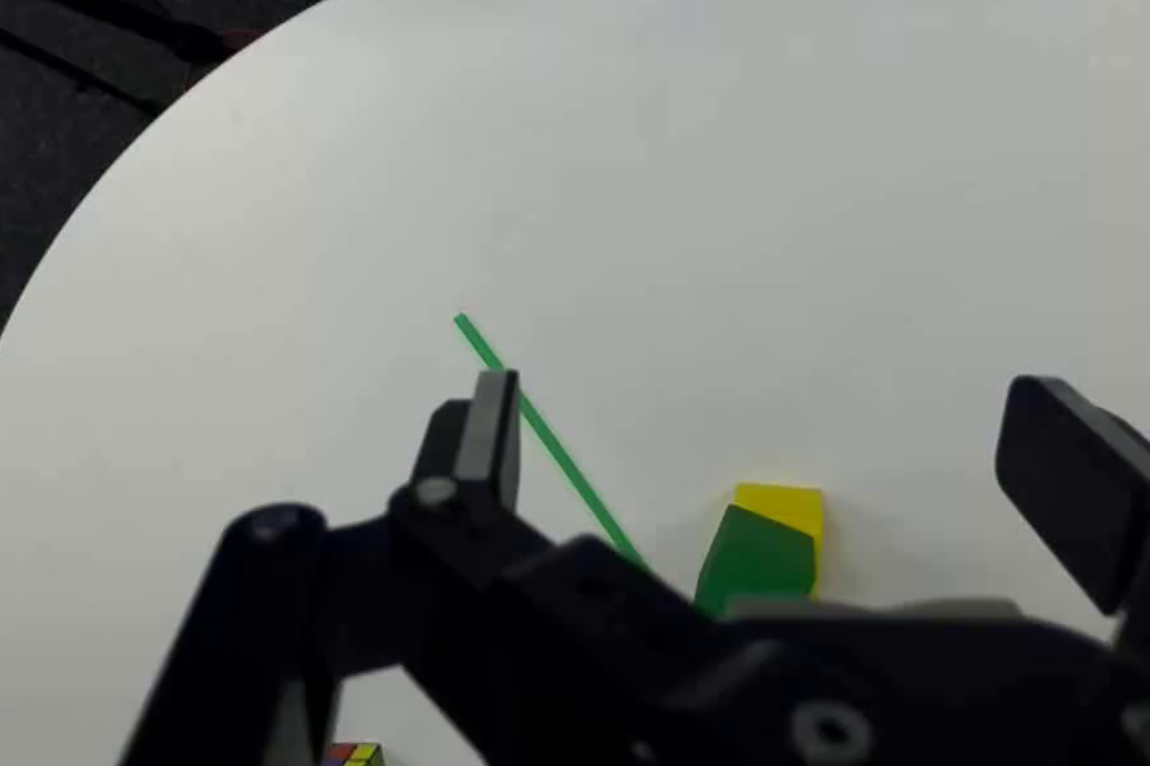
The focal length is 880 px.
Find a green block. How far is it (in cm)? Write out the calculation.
Pixel: (757, 564)
Endpoints: (706, 554), (810, 593)
Apparent size = √((810 − 706)² + (593 − 554)²) = 111 px
Actual size ≈ 5.4 cm
Depth = focal length × actual size ÷ apparent size = 880 × 5.4 ÷ 111 = 42.8 cm
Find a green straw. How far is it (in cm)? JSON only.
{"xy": [466, 323], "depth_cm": 56.7}
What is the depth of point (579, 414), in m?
0.56
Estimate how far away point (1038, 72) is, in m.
0.47
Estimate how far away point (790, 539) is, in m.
0.47
